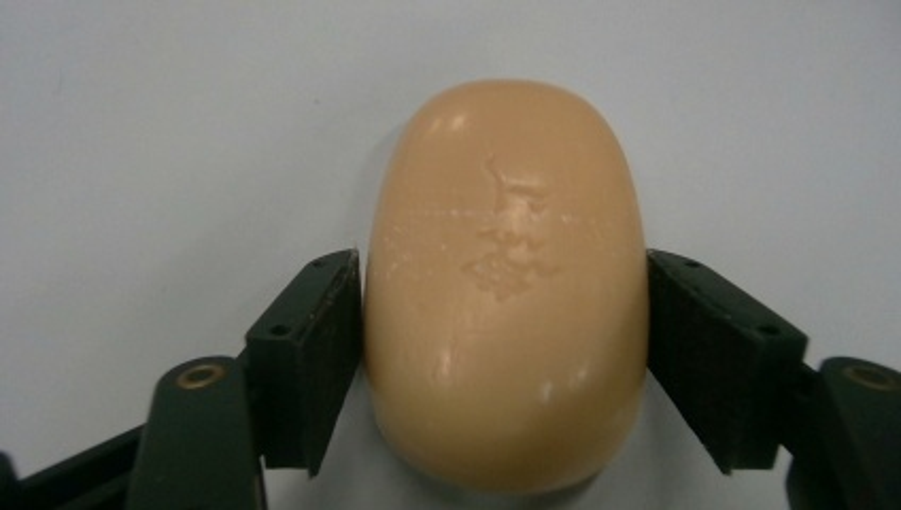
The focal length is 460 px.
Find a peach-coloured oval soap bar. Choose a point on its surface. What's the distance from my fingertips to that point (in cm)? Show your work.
Where the fingertips would meet: pixel (490, 285), depth: about 11.4 cm
Peach-coloured oval soap bar: pixel (508, 281), depth: about 7.7 cm
Forward = object depth - fingertip depth = 7.7 - 11.4 = -3.7 cm
Right of the fingertips: about 0.0 cm
Down from the fingertips: about -0.3 cm
Total distance = sqrt(forward^2 + right^2 + down^2) = sqrt((-3.7)^2 + 0.0^2 + (-0.3)^2) = 3.7 cm
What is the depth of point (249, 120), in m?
0.133
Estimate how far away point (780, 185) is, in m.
0.120
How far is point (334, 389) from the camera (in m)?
0.078
